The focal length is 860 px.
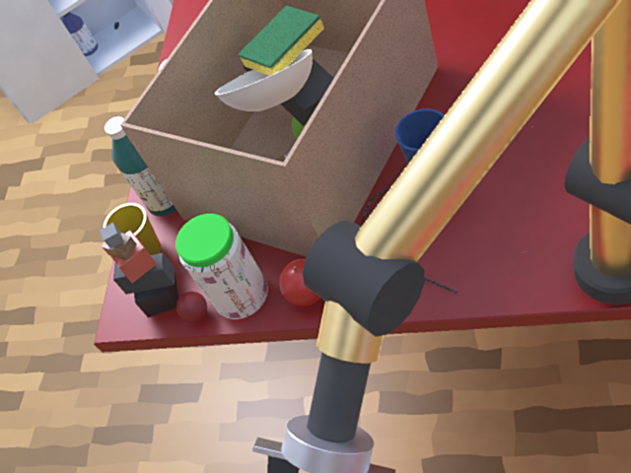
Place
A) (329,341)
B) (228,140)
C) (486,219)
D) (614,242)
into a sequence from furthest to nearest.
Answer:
(228,140) > (486,219) > (614,242) > (329,341)

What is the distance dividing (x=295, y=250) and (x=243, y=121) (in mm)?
275

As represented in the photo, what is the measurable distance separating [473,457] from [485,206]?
2.653ft

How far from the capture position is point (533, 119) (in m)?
1.23

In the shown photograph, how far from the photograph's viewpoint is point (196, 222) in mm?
1095

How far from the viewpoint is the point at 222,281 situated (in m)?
1.09

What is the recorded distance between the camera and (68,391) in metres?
2.16

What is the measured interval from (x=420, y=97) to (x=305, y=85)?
0.19 meters

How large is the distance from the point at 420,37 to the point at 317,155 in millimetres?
301

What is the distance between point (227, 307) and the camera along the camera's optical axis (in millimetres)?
1145

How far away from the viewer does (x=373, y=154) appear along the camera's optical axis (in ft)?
3.99

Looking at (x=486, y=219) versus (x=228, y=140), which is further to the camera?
(x=228, y=140)

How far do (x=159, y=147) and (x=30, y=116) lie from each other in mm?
1800

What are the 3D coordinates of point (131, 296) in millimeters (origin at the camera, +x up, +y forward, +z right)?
(-87, 1248, -268)

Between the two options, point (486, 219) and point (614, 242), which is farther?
point (486, 219)

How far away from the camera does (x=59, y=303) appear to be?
2.33 m

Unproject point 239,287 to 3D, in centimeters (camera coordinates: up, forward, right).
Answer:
(-6.6, 111.6, -9.9)

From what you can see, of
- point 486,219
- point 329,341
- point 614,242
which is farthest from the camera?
point 486,219

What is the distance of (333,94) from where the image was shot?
1071mm

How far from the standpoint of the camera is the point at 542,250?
3.645 feet

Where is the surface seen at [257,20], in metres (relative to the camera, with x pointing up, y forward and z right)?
(0.337, 1.334, -0.090)

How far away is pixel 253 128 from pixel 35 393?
3.845ft
